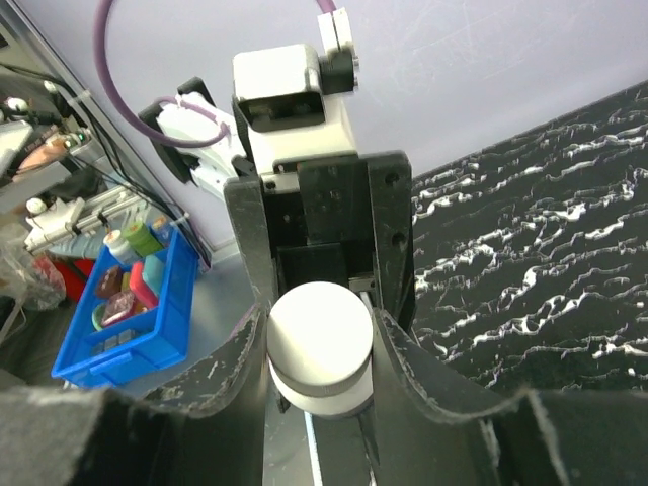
**At what distance from the camera does the surface at 86,243 appear, in centimeters?**
114 centimetres

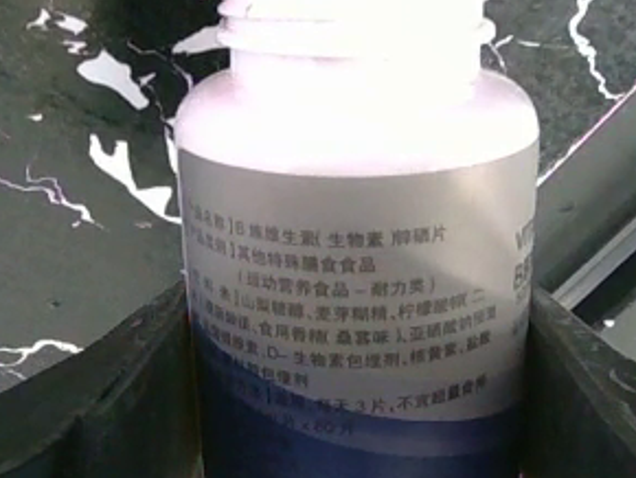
**At what distance from the camera does the surface at 602,117 appear, in centimeters?**
18 centimetres

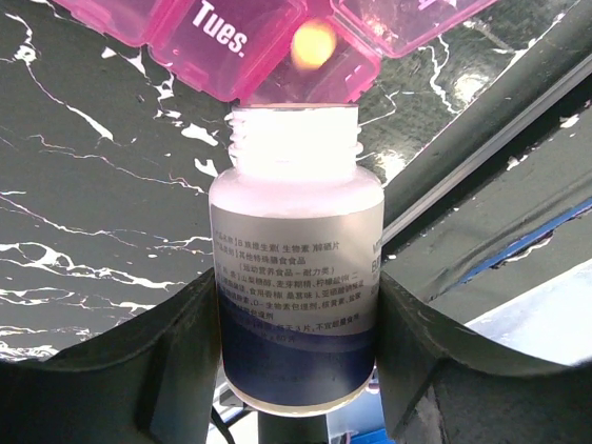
**At what distance from the camera does the surface at 548,167 appear, in centimeters?**
19 centimetres

